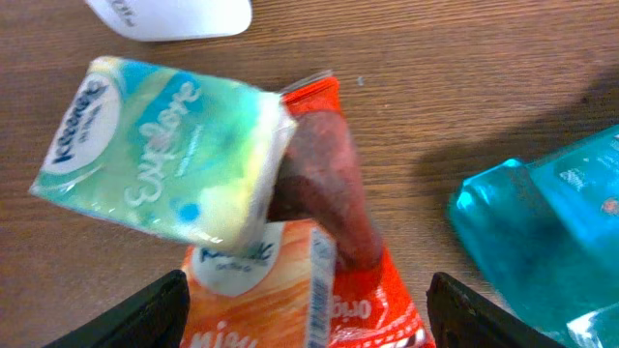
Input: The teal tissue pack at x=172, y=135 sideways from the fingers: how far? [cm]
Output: 4.1 centimeters left
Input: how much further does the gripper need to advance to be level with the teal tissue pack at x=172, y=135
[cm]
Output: 2.0 centimeters
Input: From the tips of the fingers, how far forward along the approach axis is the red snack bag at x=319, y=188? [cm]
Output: 3.2 centimeters
